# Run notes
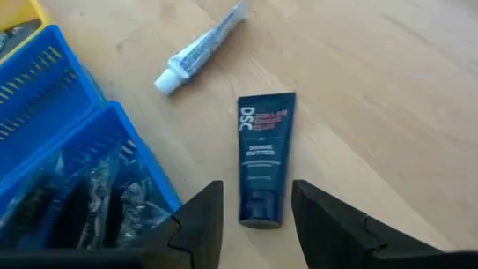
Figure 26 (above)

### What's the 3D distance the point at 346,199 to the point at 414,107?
7.8 centimetres.

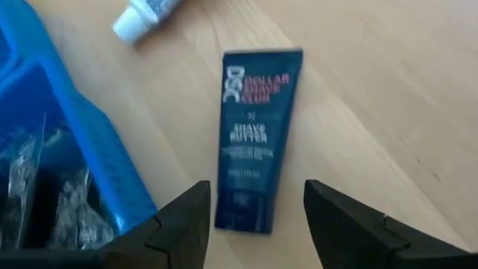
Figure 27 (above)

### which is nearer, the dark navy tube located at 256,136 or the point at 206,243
The point at 206,243.

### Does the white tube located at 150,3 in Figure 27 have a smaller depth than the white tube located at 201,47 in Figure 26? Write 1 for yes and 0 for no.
1

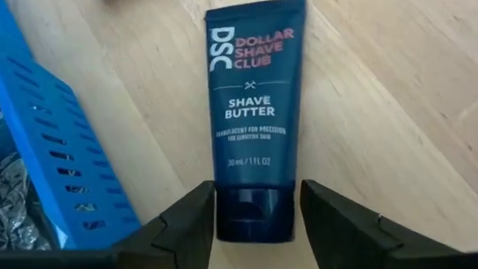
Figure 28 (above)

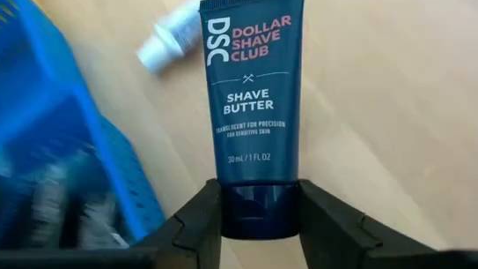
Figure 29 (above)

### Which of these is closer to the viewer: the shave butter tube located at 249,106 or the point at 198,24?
The shave butter tube located at 249,106.

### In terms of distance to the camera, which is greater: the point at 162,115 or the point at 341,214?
The point at 162,115.

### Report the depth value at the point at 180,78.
19.3 centimetres.

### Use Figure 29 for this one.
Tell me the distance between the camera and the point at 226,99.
10.4 centimetres.

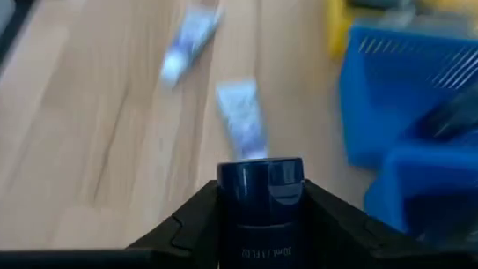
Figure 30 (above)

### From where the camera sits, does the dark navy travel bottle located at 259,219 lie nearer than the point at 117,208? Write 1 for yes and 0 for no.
1

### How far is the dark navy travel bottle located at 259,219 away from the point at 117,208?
15.4 centimetres.

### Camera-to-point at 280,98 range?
26.2 centimetres.

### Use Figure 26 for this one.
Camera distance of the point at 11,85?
25.4 centimetres.

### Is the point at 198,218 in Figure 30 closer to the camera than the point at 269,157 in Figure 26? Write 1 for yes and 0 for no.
1

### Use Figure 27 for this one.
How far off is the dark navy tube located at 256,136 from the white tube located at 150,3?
10.4 centimetres.

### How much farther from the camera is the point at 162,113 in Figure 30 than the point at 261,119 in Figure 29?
14.2 centimetres.

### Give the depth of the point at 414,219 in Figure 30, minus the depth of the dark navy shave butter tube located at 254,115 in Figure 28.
8.4 centimetres.

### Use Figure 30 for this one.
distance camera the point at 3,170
20.3 centimetres.

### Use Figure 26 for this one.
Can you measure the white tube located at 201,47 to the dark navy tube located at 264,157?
10.8 centimetres.

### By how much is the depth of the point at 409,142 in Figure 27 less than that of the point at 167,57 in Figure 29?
4.7 centimetres.

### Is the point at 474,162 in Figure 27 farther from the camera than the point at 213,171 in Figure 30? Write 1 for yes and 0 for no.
0

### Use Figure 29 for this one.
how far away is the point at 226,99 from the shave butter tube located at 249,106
0.9 centimetres.

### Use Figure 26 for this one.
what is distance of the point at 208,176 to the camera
21.6 centimetres.

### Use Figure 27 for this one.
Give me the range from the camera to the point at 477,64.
13.8 centimetres.

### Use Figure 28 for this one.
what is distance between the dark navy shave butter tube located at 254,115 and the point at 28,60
9.8 centimetres.

